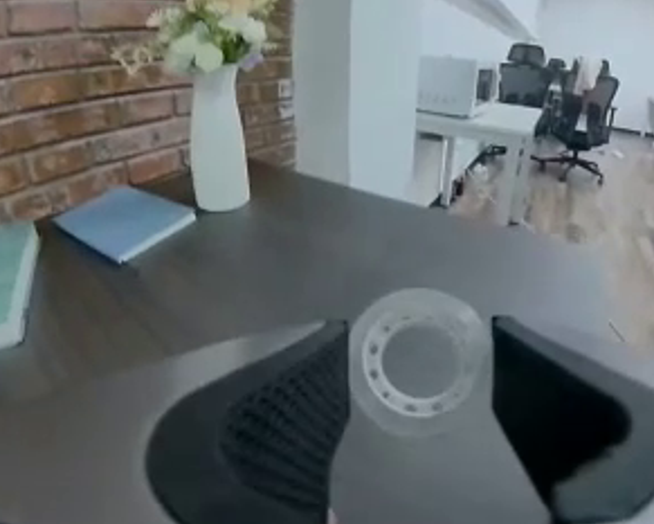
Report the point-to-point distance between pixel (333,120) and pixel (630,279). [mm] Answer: 1613mm
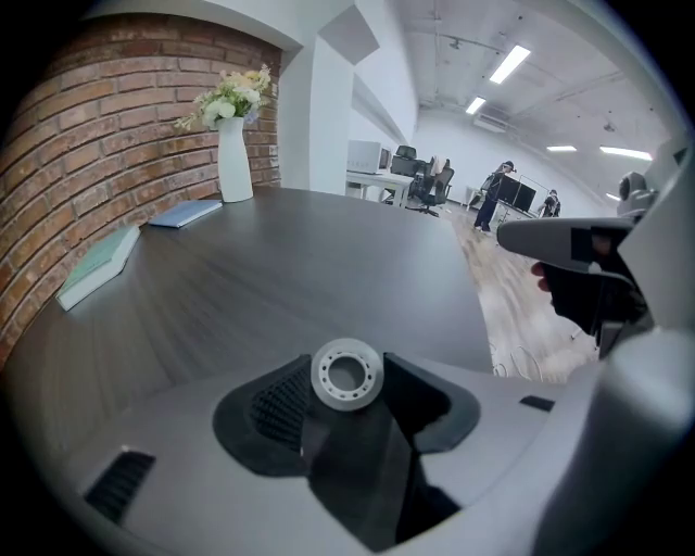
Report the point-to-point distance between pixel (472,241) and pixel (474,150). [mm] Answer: 3485mm
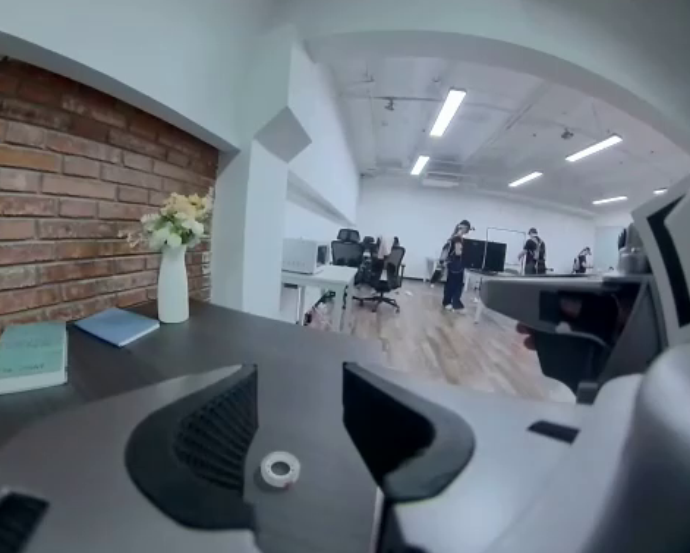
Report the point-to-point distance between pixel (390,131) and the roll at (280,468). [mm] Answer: 4519mm
